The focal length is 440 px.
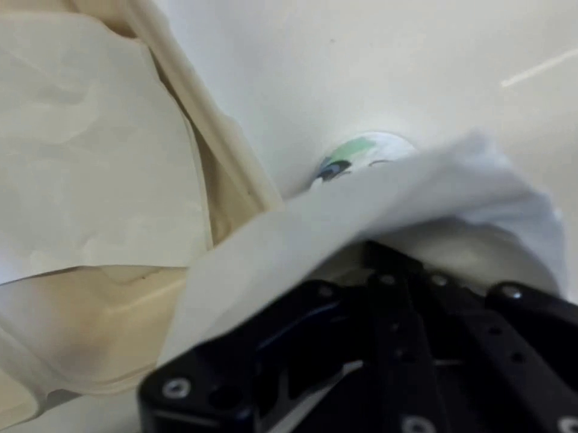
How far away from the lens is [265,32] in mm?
194

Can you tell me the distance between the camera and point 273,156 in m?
0.220

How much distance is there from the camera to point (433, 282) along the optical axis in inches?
4.91

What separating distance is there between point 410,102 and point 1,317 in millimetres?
223

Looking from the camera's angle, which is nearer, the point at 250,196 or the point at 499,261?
the point at 499,261

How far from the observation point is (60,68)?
19.6cm

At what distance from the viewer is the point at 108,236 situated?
0.776 feet

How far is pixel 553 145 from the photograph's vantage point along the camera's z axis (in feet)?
0.716

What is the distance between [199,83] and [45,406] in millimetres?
203

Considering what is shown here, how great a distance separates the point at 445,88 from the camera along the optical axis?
0.205 metres

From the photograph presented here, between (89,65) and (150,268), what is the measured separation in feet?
0.362

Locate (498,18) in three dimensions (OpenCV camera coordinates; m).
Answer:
(0.092, -0.087, 0.191)

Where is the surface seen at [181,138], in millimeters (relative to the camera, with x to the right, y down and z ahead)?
(-51, -37, 212)

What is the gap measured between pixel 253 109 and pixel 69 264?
0.426 feet

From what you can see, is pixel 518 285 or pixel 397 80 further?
pixel 397 80

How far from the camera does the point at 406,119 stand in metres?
0.212

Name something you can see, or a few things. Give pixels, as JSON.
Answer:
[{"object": "paper towel", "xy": [307, 234]}]

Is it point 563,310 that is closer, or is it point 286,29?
point 563,310
